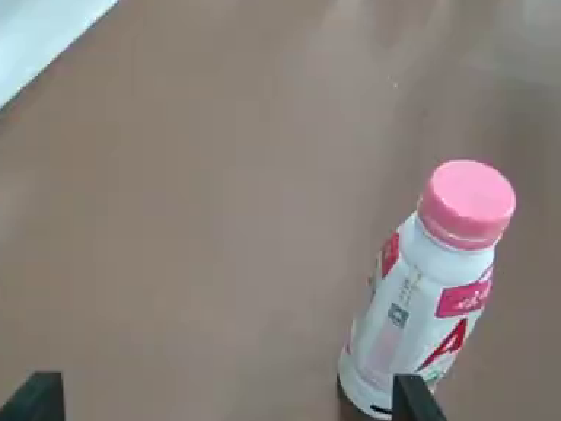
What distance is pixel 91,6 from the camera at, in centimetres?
Roughly 71.5 cm from the viewpoint.
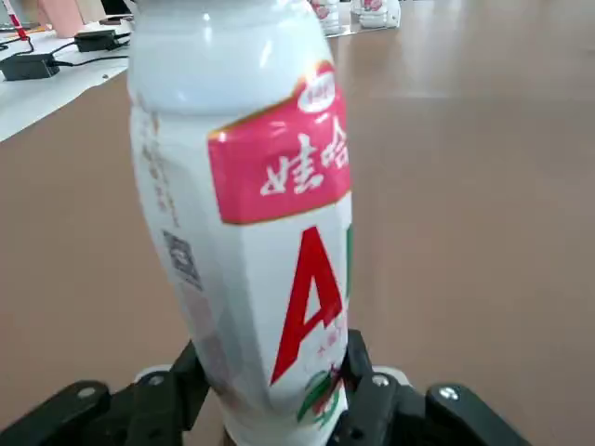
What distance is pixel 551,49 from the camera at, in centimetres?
Roughly 60.4 cm from the viewpoint.
